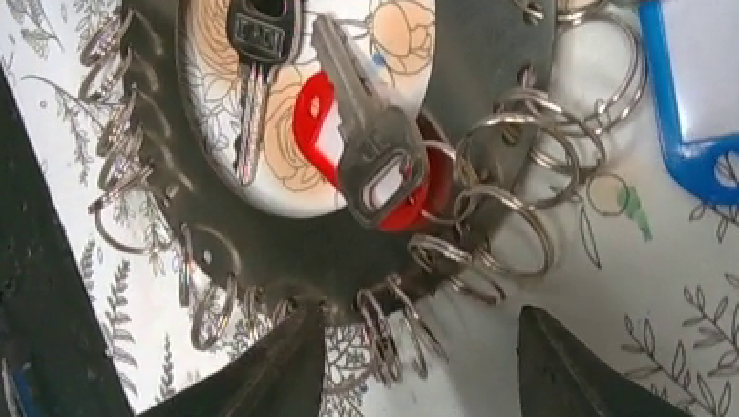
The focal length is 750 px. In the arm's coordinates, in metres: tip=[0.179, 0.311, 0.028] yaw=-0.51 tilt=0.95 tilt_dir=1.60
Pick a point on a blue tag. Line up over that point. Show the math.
Blue tag: at (717, 46)
Where the gripper would land: (464, 311)
Offset right in the image: about 0.051 m
Offset up in the image: about 0.052 m
Image right, in the arm's axes = (cos(yaw), sin(yaw)) = (cos(-0.51), sin(-0.51)) = (0.873, -0.488)
Image up, in the arm's axes = (-sin(yaw), cos(yaw)) = (0.488, 0.873)
Move = offset right * image right + offset up * image up = 0.051 * (0.873, -0.488) + 0.052 * (0.488, 0.873) = (0.070, 0.021) m
Goal = tip + move = (0.179, 0.311) + (0.070, 0.021) = (0.249, 0.332) m
Distance to move = sqrt(0.070^2 + 0.021^2) = 0.073 m
Lined up already (within 0.02 m)? 0.073 >= 0.02, so no
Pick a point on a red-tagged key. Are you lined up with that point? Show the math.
Red-tagged key: at (317, 123)
Where the gripper would land: (464, 311)
Offset right in the image: about -0.040 m
Offset up in the image: about 0.042 m
Image right, in the arm's axes = (cos(yaw), sin(yaw)) = (cos(-0.51), sin(-0.51)) = (0.873, -0.488)
Image up, in the arm's axes = (-sin(yaw), cos(yaw)) = (0.488, 0.873)
Move = offset right * image right + offset up * image up = -0.040 * (0.873, -0.488) + 0.042 * (0.488, 0.873) = (-0.014, 0.056) m
Goal = tip + move = (0.179, 0.311) + (-0.014, 0.056) = (0.165, 0.367) m
Distance to move = sqrt((-0.014)^2 + 0.056^2) = 0.058 m
Lined up (within 0.02 m)? 0.058 >= 0.02, so no
